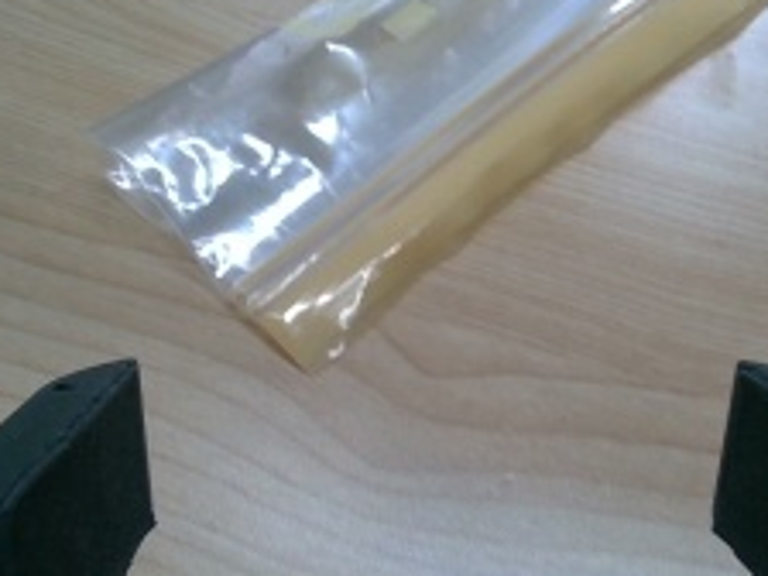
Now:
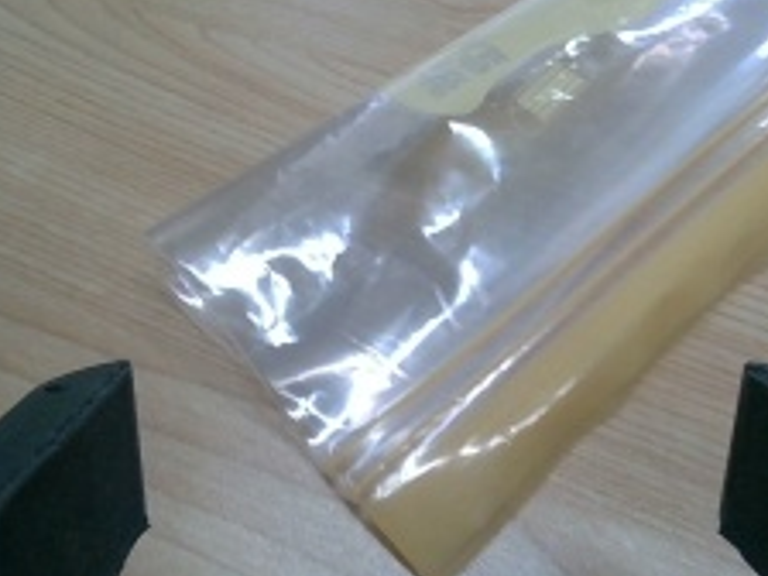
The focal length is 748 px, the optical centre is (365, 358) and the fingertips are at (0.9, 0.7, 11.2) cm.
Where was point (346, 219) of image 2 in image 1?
[244, 117]
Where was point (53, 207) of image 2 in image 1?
[17, 131]
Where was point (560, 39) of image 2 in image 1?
out of view
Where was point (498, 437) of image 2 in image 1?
[364, 267]
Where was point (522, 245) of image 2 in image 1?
[385, 135]
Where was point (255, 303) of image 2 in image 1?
[172, 178]
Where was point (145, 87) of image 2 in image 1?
[92, 40]
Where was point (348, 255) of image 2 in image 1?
[245, 143]
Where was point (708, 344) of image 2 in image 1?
[534, 204]
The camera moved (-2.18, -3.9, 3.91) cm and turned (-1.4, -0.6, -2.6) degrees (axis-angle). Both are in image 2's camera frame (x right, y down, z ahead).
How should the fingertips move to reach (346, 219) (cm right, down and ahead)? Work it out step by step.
Same point in image 1: (244, 117)
Lens distortion: small
With the camera's turn undone = (244, 117) rotated by (1.4, 0.6, 2.6) degrees = (263, 92)
Parallax in y = 92 - 219 = -127 px
Pixels from centre = 92 - 358 = -266 px
Depth = (focal length · move down - pixels from centre · move ahead) / parallax = (748 · (-3.9) - (-266) · 3.91) / (-127) = (-2917.2 - (-1040.06)) / (-127) = -1877.14 / (-127) = 14.8 cm
Right of the camera = (x - centre x) · depth / focal length = (346 - 365) · 14.8 / 748 = -0.4 cm
Down from the camera = (y - centre y) · depth / focal length = (219 - 358) · 14.8 / 748 = -2.8 cm
From the fingertips = (right, down, depth) - fingertips = (-0.4, -2.8, 14.8) - (0.9, 0.7, 11.2) = (-1.3, -3.5, 3.6) cm
Between the fingers? no
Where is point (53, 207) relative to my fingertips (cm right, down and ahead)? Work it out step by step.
Same point in image 1: (17, 131)
Lens distortion: small
With the camera's turn undone = (17, 131) rotated by (1.4, 0.6, 2.6) degrees = (35, 97)
Parallax in y = 97 - 207 = -110 px
Pixels from centre = 97 - 358 = -261 px
Depth = (focal length · move down - pixels from centre · move ahead) / parallax = (748 · (-3.9) - (-261) · 3.91) / (-110) = (-2917.2 - (-1020.51)) / (-110) = -1896.69 / (-110) = 17.2 cm
Right of the camera = (x - centre x) · depth / focal length = (53 - 365) · 17.2 / 748 = -7.2 cm
Down from the camera = (y - centre y) · depth / focal length = (207 - 358) · 17.2 / 748 = -3.5 cm
From the fingertips = (right, down, depth) - fingertips = (-7.2, -3.5, 17.2) - (0.9, 0.7, 11.2) = (-8.1, -4.2, 6.0) cm
Between the fingers? no
